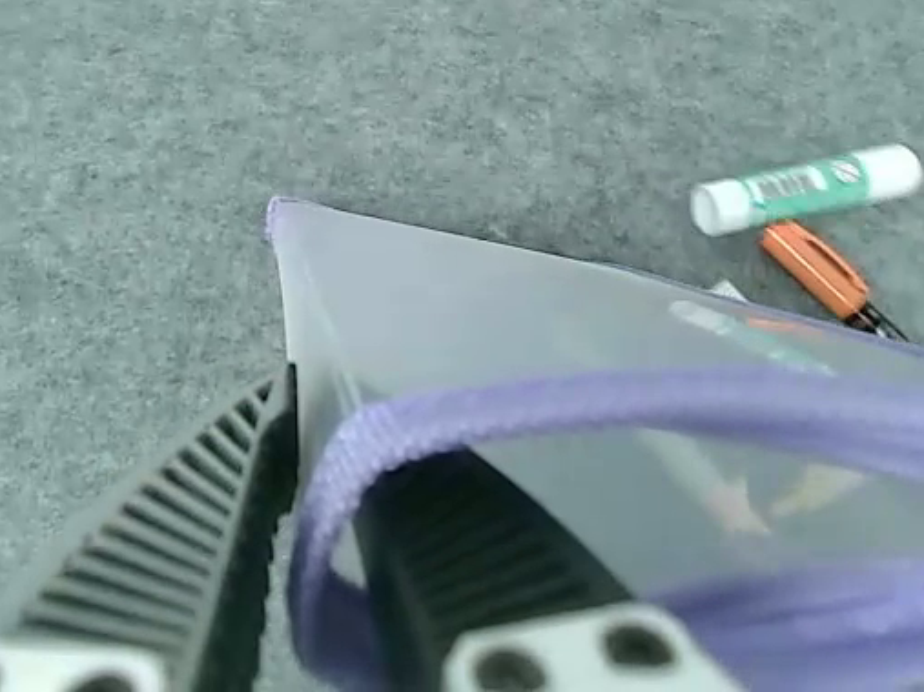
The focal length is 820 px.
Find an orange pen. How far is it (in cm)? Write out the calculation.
Pixel: (800, 254)
Opposite edges: (819, 301), (851, 267)
Size in pixels = √((851 − 819)² + (301 − 267)²) = 47 px
Physical size ≈ 1.7 cm
Distance = focal length × physical size ÷ size in pixels = 820 × 1.7 ÷ 47 = 29.7 cm
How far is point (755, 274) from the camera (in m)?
0.315
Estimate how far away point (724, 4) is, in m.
0.360
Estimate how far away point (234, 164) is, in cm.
32.9
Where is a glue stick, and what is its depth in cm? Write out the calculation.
Pixel: (877, 173)
Opposite edges: (691, 213), (919, 165)
Size in pixels = √((919 − 691)² + (213 − 165)²) = 233 px
Physical size ≈ 8.5 cm
Distance = focal length × physical size ÷ size in pixels = 820 × 8.5 ÷ 233 = 29.9 cm
